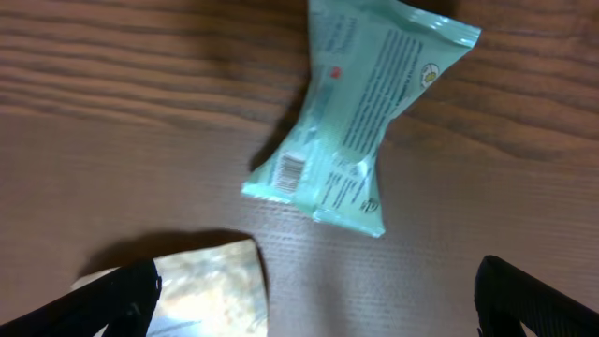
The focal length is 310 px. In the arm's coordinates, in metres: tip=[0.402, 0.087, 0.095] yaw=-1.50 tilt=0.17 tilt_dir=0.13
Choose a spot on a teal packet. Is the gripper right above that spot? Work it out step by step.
Teal packet: pixel (386, 45)
Where the gripper would land: (301, 192)
Offset right in the image ≈ 0.040 m
Offset up in the image ≈ 0.075 m
Image right, in the arm's axes = (cos(yaw), sin(yaw)) = (cos(-1.50), sin(-1.50)) = (0.071, -0.997)
Image up, in the arm's axes = (-sin(yaw), cos(yaw)) = (0.997, 0.071)
Move = offset right * image right + offset up * image up = 0.040 * (0.071, -0.997) + 0.075 * (0.997, 0.071) = (0.078, -0.035) m
Target = tip + move = (0.402, 0.087) + (0.078, -0.035) = (0.480, 0.052) m
Length of the move = sqrt(0.078^2 + (-0.035)^2) = 0.085 m
Lined up (within 0.02 m)? 0.085 >= 0.02, so no
